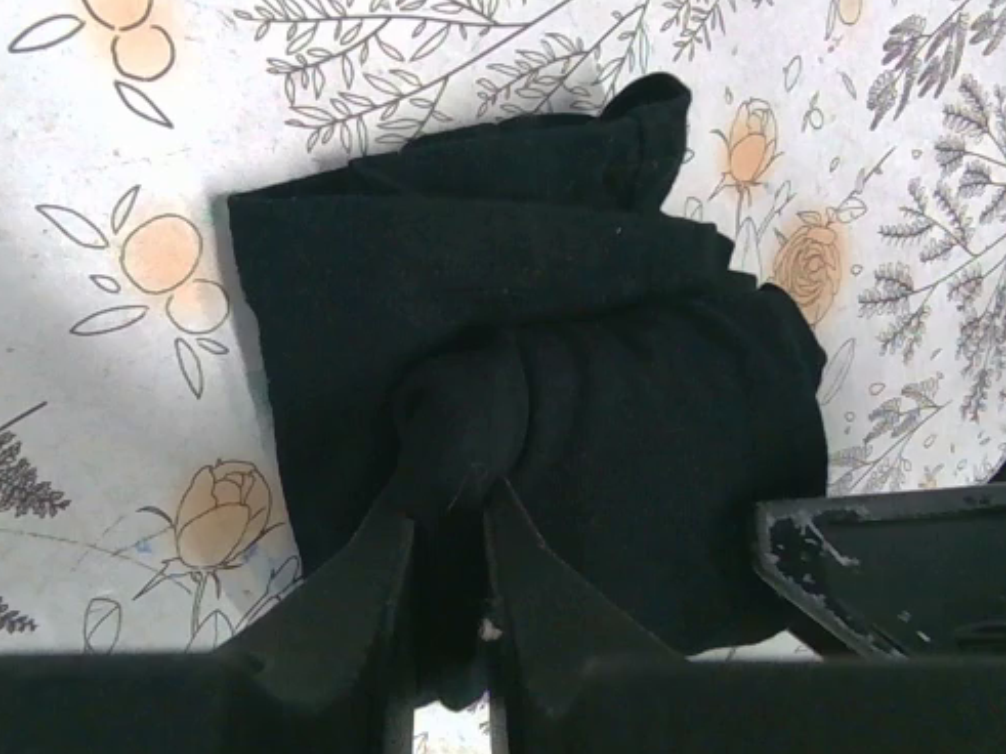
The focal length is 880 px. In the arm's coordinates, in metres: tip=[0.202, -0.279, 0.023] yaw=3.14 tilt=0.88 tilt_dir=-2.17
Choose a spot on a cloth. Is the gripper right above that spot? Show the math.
Cloth: pixel (515, 328)
Spot straight below the gripper: (400, 464)
Gap right in the image ≈ 0.011 m
Gap up in the image ≈ 0.027 m
Image right, in the arm's axes = (cos(yaw), sin(yaw)) = (cos(3.14), sin(3.14)) = (-1.000, 0.002)
Image up, in the arm's axes = (-sin(yaw), cos(yaw)) = (-0.002, -1.000)
Move = gap right × image right + gap up × image up = 0.011 × (-1.000, 0.002) + 0.027 × (-0.002, -1.000) = (-0.011, -0.027) m
New position = tip + move = (0.202, -0.279) + (-0.011, -0.027) = (0.191, -0.306) m
Length of the move = √((-0.011)² + (-0.027)²) = 0.029 m
Lined up (within 0.02 m)? 0.029 ≥ 0.02, so no
